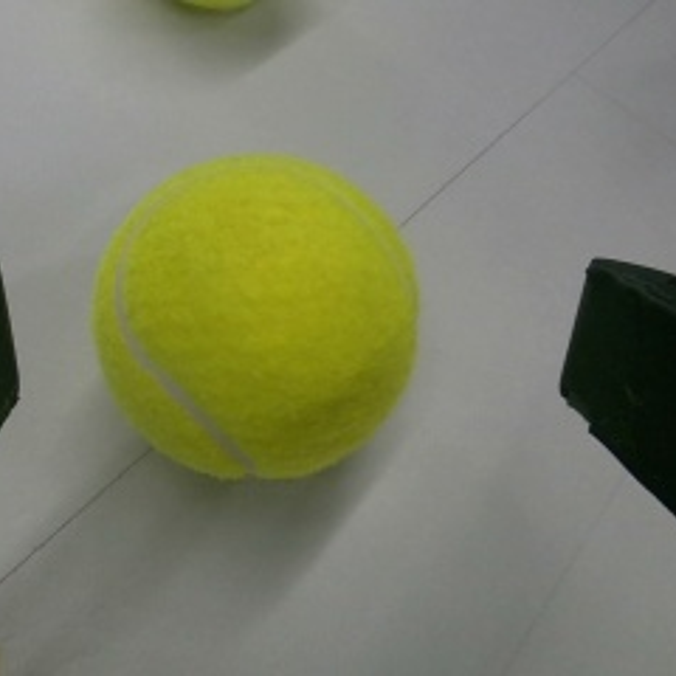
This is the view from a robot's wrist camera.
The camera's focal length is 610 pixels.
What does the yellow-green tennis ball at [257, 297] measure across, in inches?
2.4 inches
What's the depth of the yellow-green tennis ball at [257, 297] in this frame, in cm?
9.8 centimeters
